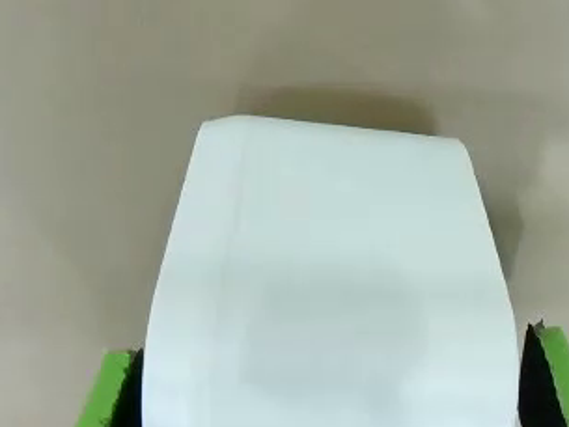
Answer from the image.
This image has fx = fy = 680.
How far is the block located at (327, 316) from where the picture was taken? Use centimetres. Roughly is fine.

9

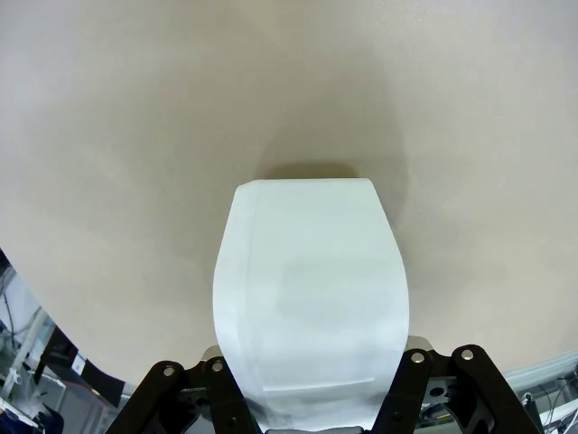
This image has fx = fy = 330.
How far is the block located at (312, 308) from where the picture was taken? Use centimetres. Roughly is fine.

8

